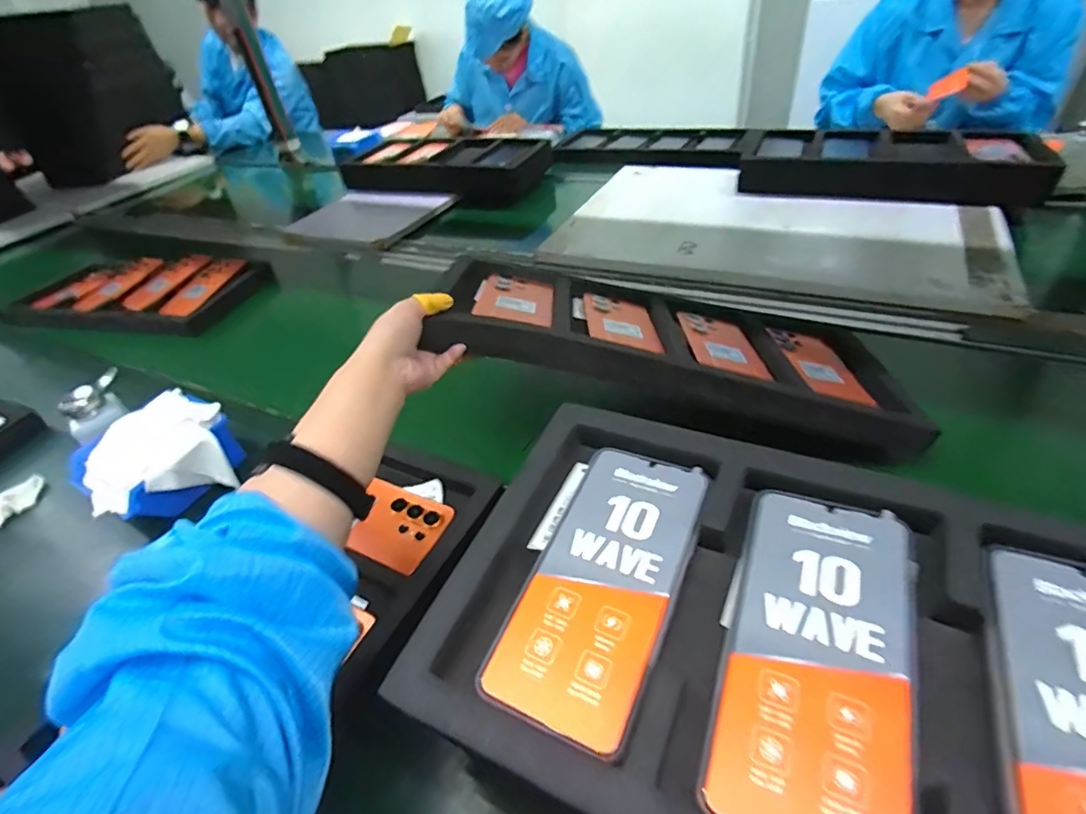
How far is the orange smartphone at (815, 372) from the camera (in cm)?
58.2
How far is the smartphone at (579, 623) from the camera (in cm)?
29.7
